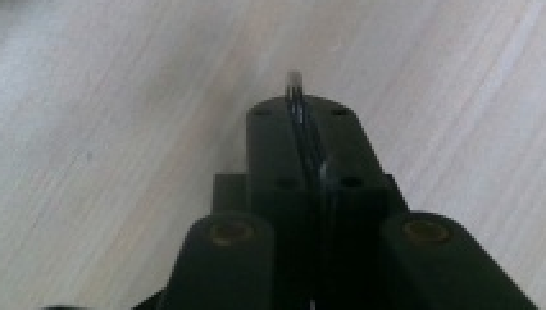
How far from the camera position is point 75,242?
0.13 metres

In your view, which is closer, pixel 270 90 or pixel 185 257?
pixel 185 257

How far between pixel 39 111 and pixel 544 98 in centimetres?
13.1

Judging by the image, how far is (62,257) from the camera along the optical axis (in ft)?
0.44

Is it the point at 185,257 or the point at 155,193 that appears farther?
the point at 155,193

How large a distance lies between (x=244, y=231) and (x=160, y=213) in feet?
0.22

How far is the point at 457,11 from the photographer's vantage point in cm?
14.4

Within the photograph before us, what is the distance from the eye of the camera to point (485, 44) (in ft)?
0.48

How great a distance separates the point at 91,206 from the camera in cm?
13.3

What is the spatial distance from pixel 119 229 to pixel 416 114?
8.1 centimetres

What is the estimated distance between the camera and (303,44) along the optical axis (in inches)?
5.36

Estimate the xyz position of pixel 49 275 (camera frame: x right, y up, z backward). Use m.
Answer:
(-0.054, -0.029, -0.134)

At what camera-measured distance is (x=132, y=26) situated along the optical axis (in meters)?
0.12

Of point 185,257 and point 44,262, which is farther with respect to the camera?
point 44,262

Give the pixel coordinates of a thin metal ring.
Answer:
[296,98]

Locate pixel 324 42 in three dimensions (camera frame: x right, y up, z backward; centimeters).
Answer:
(1.3, 2.8, -13.7)

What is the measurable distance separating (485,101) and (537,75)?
16mm

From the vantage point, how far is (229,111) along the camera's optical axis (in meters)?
0.14
